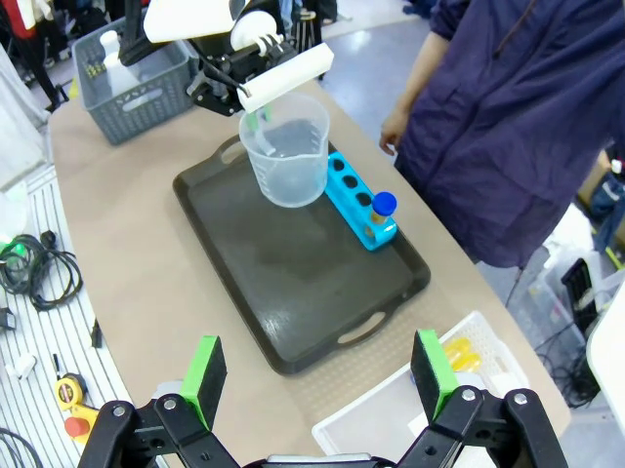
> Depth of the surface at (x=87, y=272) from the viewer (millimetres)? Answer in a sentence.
The picture puts the surface at (x=87, y=272) at a depth of 534 mm.
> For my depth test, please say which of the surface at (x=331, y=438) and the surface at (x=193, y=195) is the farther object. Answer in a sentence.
When the surface at (x=331, y=438) and the surface at (x=193, y=195) are compared by camera distance, the farther is the surface at (x=193, y=195).
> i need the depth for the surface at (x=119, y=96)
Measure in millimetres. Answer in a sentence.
Along the camera's viewing axis, the surface at (x=119, y=96) is 540 mm out.
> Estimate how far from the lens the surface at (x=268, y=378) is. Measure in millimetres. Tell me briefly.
The depth of the surface at (x=268, y=378) is 489 mm.
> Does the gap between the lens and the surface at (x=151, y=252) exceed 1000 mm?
no
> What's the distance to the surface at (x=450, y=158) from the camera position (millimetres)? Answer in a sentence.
From the viewpoint of this photo, the surface at (x=450, y=158) is 608 mm away.
